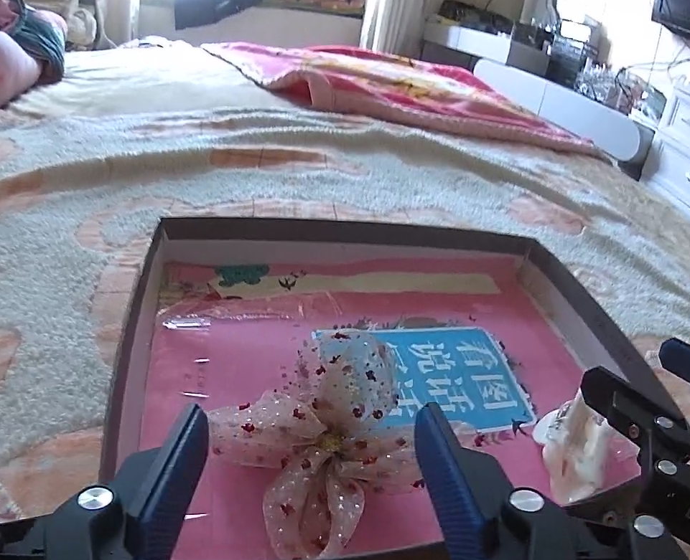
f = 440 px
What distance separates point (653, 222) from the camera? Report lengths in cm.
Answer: 62.5
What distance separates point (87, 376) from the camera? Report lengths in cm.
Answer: 20.4
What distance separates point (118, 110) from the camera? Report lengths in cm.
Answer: 61.6
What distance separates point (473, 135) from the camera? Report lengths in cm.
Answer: 78.3
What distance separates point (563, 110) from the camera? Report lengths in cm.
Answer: 172.0
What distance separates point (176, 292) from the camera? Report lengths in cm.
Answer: 27.1
